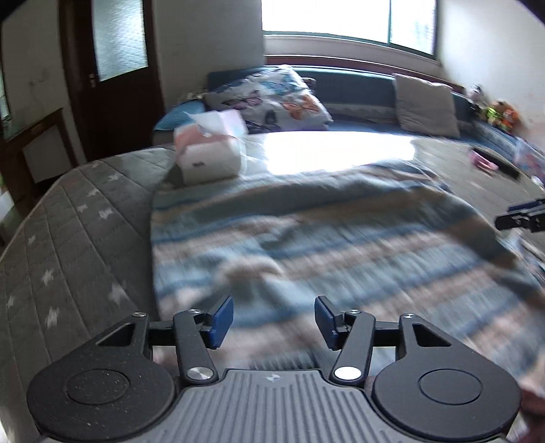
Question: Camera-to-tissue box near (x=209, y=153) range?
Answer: Looks like 31.4 centimetres.

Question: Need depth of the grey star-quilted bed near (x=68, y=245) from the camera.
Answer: Close to 25.0 centimetres.

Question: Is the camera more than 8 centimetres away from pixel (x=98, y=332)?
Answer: yes

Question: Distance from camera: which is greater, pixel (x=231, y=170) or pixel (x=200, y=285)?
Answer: That would be pixel (x=231, y=170).

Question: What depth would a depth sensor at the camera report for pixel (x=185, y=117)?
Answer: That's 107.6 centimetres.

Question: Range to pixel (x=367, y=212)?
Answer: Estimated at 28.2 centimetres.

